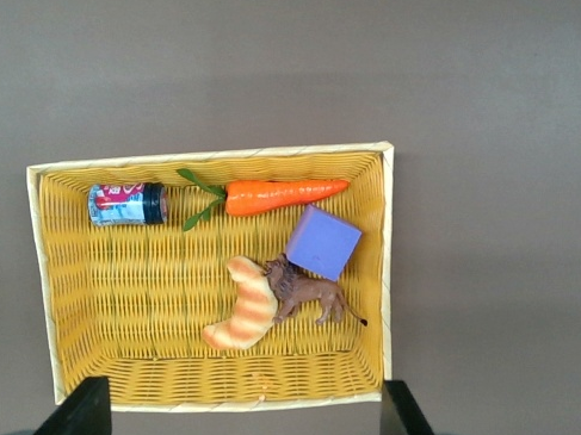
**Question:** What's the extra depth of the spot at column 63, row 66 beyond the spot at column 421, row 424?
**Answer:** roughly 16.3 in

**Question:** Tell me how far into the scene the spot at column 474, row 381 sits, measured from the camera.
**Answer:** roughly 23.1 in

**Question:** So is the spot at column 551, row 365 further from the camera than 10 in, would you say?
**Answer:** yes

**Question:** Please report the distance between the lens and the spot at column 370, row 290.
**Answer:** roughly 20.8 in

